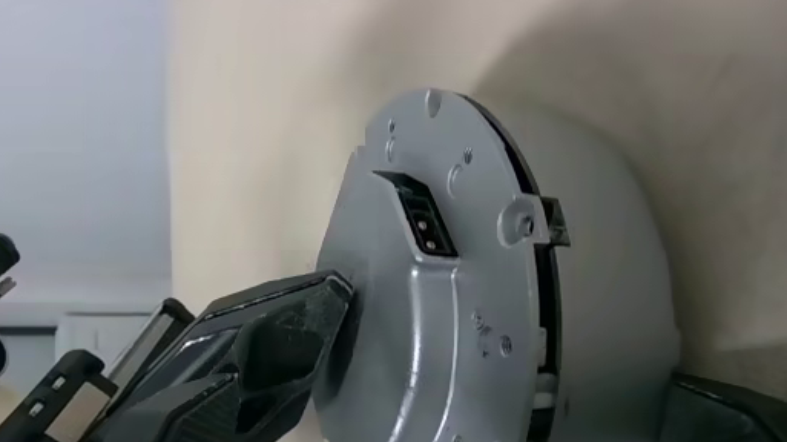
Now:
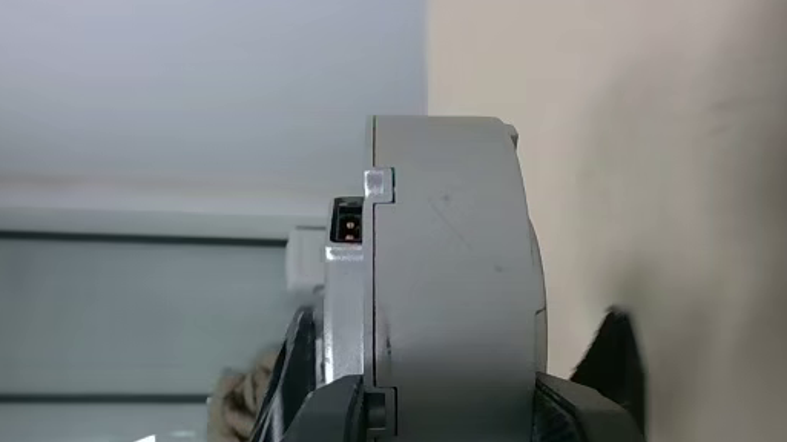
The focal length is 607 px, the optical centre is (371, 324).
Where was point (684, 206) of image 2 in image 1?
hidden
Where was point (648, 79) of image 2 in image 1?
[300, 216]
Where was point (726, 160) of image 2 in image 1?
hidden
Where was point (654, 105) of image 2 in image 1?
[305, 238]
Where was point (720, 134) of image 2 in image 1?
hidden
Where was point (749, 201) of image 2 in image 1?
hidden
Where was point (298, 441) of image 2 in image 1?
on the gripper
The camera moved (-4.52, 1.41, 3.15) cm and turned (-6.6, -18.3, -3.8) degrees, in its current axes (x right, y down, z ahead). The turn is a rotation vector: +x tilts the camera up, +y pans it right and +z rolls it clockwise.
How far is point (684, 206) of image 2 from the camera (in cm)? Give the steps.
Match in image 1: hidden, so can't triangulate
Depth ≈ 19.9 cm
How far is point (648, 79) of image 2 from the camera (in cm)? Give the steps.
Match in image 1: (300, 216)
Lens distortion: small
With the camera's turn undone = (300, 216) rotated by (6.6, 18.3, 3.8) degrees = (507, 141)
Parallax in x = 507 − 648 = -141 px
Pixels from centre = 507 − 371 = 136 px
Depth = (focal length × move right − pixels from centre × move ahead) / parallax = (607 × (-4.52) − 136 × 3.15) / (-141) = (-2743.64 − 428.4) / (-141) = -3172.04 / (-141) = 22.5 cm
